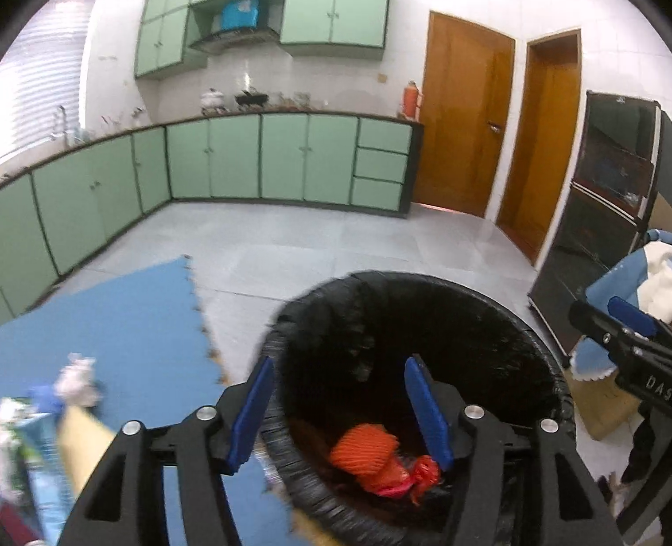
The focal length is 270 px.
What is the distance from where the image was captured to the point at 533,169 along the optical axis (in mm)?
1804

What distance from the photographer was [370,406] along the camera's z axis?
386 millimetres

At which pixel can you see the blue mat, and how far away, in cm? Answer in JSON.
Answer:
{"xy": [117, 323], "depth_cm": 25.8}

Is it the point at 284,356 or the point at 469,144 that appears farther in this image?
the point at 469,144

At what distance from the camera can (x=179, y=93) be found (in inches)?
77.46

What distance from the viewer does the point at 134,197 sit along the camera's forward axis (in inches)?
63.08

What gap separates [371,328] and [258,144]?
1.902 meters

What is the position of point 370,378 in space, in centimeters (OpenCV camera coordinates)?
(5.2, 15.4, 37.6)

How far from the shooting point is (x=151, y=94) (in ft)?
5.998

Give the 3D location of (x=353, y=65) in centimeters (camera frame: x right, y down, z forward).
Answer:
(14.4, -178.1, 182.1)

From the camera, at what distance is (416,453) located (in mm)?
361

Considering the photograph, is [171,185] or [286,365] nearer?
[286,365]

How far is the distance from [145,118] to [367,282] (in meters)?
2.890

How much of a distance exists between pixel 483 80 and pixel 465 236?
59.35 inches

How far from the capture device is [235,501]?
0.431 ft

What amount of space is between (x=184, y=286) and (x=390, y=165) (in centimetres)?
177.7

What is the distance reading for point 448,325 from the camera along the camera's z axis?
0.350 m

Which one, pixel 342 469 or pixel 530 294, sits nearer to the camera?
pixel 342 469
